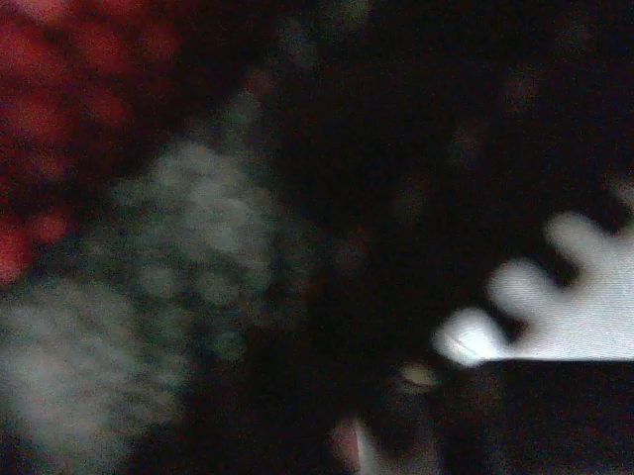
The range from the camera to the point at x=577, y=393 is 32 mm.
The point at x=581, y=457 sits 30 mm from the camera.
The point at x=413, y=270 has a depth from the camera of 90 mm.
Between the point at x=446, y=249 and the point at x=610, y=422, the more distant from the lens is the point at x=446, y=249.
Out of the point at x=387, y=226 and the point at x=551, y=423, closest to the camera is the point at x=551, y=423.
